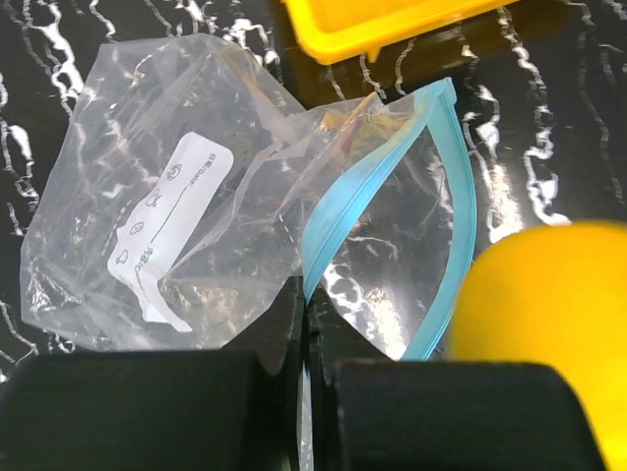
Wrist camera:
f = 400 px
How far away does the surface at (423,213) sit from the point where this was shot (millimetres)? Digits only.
299
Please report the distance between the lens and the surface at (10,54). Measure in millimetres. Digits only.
288
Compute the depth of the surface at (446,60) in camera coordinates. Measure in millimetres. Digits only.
294
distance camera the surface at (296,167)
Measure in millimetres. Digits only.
271
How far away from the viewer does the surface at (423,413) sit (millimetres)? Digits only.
32
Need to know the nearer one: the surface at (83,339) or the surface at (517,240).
surface at (517,240)
